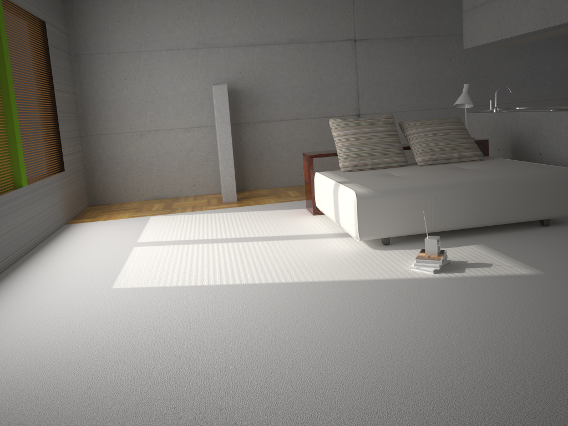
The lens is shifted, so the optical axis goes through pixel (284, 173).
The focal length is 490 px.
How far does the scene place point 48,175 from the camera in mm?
6088

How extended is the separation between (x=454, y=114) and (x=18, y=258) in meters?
6.90

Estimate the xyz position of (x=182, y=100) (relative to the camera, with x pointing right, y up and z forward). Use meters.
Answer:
(-1.59, 1.15, 7.71)

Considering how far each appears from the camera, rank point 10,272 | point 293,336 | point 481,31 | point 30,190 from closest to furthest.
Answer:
point 293,336 < point 10,272 < point 30,190 < point 481,31

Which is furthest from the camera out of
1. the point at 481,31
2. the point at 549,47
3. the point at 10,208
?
the point at 549,47

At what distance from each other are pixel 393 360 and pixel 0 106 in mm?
4498

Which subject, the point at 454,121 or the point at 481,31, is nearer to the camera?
the point at 454,121

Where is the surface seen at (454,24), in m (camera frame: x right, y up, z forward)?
(2.87, 2.52, 8.27)

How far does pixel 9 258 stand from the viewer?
455 cm

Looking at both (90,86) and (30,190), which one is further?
(90,86)

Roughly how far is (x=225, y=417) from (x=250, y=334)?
0.75m

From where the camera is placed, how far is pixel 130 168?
770 centimetres

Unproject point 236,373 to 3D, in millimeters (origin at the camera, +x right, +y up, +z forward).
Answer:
(-233, -967, 2379)

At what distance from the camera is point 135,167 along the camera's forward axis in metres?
7.71

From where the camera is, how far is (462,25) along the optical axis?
8.29 meters

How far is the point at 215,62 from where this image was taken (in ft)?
25.3

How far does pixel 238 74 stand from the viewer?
25.6 ft

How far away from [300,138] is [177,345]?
5.64m

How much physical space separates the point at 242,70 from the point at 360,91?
1.99 m

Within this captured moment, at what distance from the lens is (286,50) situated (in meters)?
7.88

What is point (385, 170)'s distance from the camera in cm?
536

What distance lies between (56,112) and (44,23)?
3.86ft

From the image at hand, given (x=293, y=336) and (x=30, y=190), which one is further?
(x=30, y=190)
